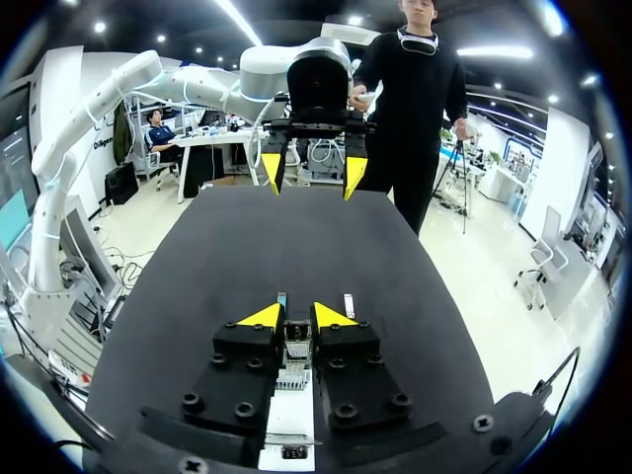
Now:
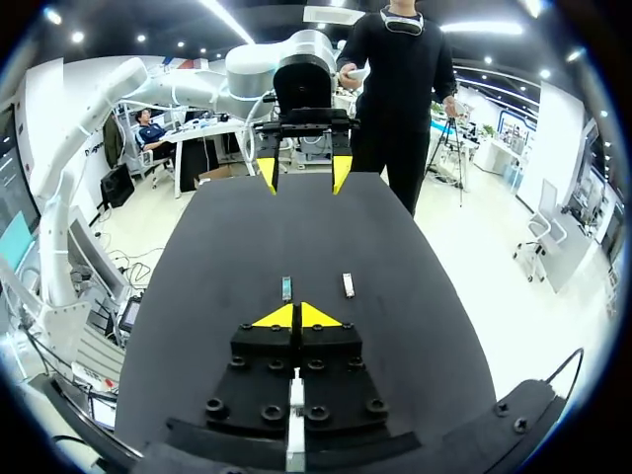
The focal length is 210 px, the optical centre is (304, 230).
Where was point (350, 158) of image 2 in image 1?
[365, 160]
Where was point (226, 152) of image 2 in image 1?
[233, 163]
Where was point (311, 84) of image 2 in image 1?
[328, 79]
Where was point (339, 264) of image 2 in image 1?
[339, 280]
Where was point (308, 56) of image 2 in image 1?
[326, 52]
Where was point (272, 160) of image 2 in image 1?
[277, 156]
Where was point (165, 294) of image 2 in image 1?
[151, 293]
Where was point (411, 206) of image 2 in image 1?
[416, 227]
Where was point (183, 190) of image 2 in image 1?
[186, 195]
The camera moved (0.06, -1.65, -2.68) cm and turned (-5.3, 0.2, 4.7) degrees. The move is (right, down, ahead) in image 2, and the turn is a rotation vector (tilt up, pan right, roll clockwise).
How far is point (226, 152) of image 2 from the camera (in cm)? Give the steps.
Match in image 1: (233, 163)
Lens distortion: too large to triangulate
Depth ≈ 297.3 cm
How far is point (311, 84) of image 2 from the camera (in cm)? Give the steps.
Match in image 1: (328, 79)
Lens distortion: too large to triangulate
Depth ≈ 19.9 cm
